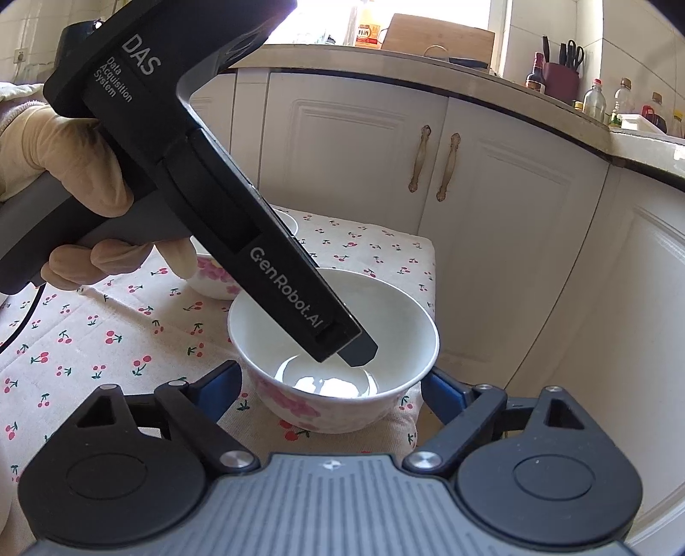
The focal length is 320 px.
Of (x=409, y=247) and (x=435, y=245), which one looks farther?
(x=435, y=245)

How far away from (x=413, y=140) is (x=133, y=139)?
0.600m

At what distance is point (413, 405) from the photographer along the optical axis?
173 mm

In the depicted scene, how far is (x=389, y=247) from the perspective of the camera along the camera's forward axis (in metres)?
0.380

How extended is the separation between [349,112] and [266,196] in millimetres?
280

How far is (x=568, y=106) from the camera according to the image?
385 millimetres

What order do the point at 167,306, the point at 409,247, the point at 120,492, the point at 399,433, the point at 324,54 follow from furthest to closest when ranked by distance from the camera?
the point at 324,54 → the point at 409,247 → the point at 167,306 → the point at 399,433 → the point at 120,492

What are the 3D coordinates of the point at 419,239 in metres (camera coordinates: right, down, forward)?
(0.116, -0.071, 0.411)

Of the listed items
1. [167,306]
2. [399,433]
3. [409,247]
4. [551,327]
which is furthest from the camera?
[551,327]

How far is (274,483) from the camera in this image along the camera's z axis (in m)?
0.048

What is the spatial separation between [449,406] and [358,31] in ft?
3.912

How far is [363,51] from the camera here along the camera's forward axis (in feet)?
1.505

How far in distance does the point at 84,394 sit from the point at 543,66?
4.056ft

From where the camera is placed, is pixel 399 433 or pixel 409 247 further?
pixel 409 247

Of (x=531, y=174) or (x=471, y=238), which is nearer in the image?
(x=531, y=174)

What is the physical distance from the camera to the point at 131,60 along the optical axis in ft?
0.199

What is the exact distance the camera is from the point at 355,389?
17.0 centimetres

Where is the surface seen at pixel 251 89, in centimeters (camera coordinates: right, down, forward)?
(-18.1, -45.8, 59.7)

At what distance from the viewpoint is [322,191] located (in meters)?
0.680

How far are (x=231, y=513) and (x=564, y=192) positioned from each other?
0.722 meters

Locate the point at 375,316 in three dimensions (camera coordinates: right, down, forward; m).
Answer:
(0.025, 0.013, 0.183)

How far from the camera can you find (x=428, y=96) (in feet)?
1.678

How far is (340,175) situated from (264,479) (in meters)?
0.664
